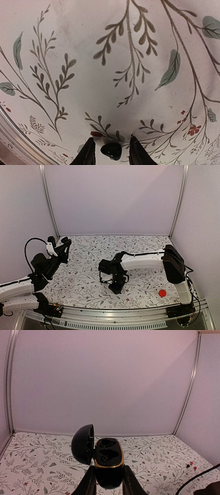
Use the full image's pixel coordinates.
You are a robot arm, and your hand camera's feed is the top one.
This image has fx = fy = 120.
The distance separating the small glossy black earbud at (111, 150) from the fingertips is 8 mm.
